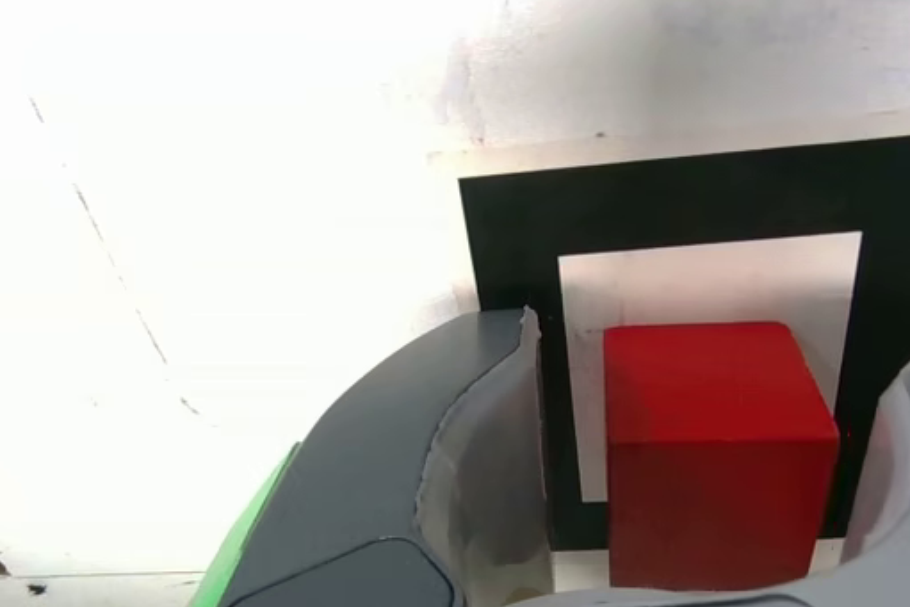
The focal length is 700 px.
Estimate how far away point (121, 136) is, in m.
0.135
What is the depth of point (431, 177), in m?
0.137
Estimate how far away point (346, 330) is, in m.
0.157
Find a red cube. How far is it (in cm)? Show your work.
Pixel: (722, 437)
Opposite edges: (608, 459), (836, 453)
Apparent size = sqrt((836 - 608)**2 + (459 - 453)**2) = 228 px
Physical size ~ 3.9 cm
Distance = focal length * physical size / apparent size = 700 * 3.9 / 228 = 12.0 cm
